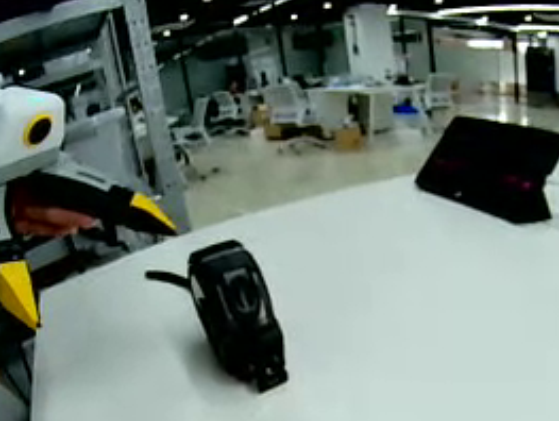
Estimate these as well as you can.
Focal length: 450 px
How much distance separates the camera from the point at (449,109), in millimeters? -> 5068
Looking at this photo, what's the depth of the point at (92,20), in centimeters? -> 109.3
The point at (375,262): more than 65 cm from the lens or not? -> no
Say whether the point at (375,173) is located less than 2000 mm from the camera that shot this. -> no
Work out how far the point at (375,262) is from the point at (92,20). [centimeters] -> 106.7
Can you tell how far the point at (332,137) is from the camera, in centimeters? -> 462.6
